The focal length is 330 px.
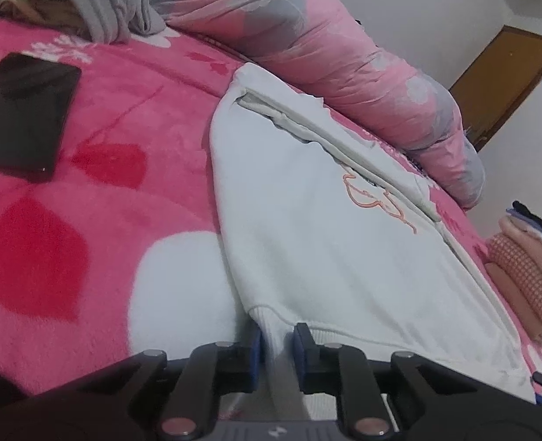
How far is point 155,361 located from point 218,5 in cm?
67.7

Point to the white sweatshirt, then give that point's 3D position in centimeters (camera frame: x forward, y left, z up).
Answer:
(344, 244), at (23.9, -5.4, -1.7)

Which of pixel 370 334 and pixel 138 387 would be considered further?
pixel 370 334

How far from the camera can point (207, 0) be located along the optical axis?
555 millimetres

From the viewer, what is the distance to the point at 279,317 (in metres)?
0.15

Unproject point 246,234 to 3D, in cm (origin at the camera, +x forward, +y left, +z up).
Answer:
(18.8, 1.4, -0.8)

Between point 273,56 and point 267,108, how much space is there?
1.116 feet

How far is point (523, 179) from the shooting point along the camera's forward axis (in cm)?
158.6

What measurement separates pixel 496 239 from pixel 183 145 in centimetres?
79.1

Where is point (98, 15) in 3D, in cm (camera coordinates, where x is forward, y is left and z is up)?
(29.2, 20.1, 24.7)

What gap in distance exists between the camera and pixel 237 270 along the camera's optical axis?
164 mm

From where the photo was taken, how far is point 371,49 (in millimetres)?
726

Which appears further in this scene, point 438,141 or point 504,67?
point 504,67

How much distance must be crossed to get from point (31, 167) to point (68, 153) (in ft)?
0.11

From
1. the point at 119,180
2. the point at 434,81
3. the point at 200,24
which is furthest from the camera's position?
the point at 434,81

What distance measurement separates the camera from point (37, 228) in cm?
10.9

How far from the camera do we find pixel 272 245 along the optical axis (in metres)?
0.19

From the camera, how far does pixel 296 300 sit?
169 mm
